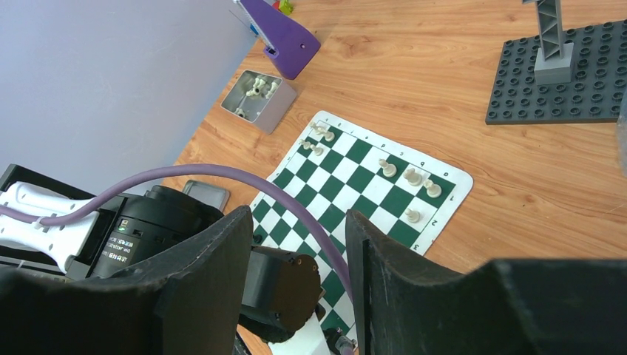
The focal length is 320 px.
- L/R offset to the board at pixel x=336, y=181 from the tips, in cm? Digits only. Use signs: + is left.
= -4.6
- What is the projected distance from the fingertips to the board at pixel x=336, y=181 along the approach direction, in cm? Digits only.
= 24.0
